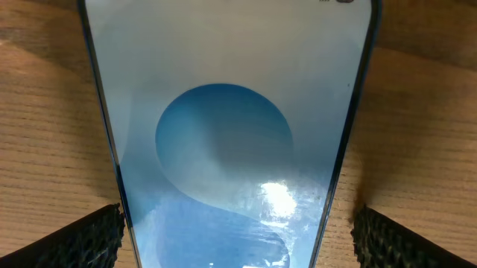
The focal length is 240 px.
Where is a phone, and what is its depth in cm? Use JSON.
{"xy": [229, 75], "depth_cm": 6.7}
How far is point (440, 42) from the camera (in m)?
0.067
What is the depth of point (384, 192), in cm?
9.0
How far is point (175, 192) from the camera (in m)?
0.086
